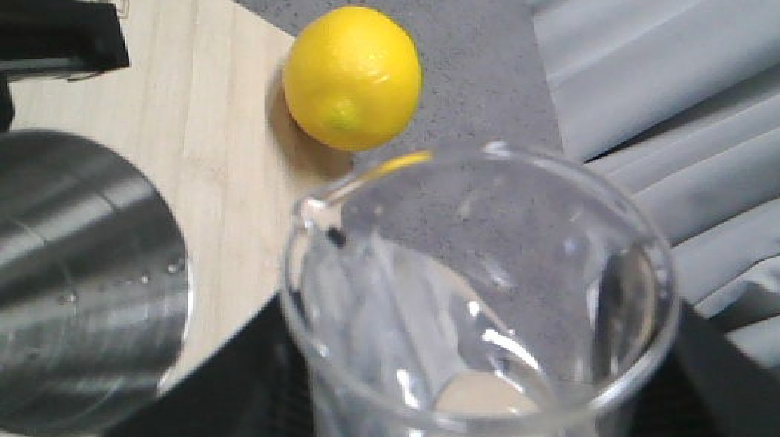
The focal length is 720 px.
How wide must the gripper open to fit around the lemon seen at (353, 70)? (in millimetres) Just about 64 millimetres.
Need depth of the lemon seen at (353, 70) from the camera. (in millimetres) About 322 millimetres from the camera.
